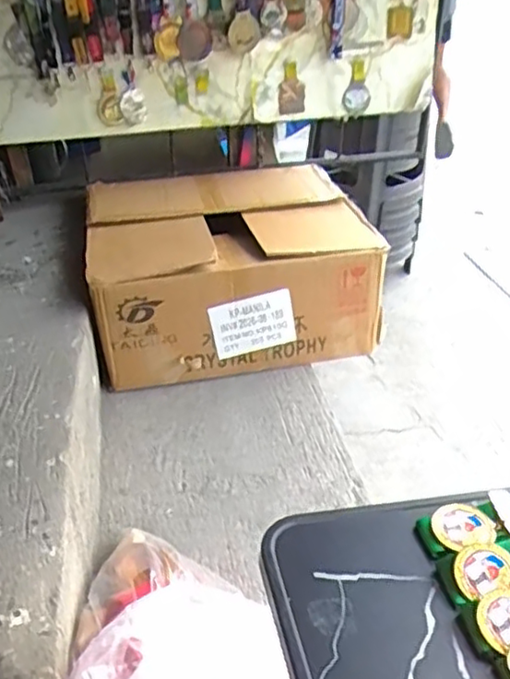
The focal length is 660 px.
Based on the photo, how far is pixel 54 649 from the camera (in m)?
0.710

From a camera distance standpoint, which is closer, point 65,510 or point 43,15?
point 65,510

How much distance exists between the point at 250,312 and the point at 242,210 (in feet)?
0.925

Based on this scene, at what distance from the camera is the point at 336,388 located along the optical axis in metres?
1.727

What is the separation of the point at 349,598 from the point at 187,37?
4.190 feet

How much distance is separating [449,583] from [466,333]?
1769 mm

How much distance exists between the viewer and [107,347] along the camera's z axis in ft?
4.134

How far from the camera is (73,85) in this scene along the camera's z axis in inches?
56.73

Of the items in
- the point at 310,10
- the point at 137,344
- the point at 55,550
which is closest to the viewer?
the point at 55,550

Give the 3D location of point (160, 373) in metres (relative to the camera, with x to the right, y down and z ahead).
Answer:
(-0.186, 0.068, 1.303)

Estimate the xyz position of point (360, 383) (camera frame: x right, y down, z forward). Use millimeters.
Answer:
(277, 117, 1742)

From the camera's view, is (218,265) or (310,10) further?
(310,10)

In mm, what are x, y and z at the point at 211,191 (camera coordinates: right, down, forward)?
(-100, -342, 1532)

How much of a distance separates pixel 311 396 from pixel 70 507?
0.554m

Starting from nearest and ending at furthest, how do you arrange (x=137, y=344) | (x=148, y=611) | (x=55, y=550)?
(x=148, y=611)
(x=55, y=550)
(x=137, y=344)

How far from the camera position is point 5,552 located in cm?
78.8

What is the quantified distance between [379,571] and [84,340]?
2.918 feet

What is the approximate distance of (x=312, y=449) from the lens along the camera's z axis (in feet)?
3.851

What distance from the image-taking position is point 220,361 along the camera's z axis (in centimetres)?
131.6

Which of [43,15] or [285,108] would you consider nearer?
[43,15]

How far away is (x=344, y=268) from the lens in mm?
1259

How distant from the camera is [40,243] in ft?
4.859

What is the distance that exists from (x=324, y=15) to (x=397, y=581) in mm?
1338
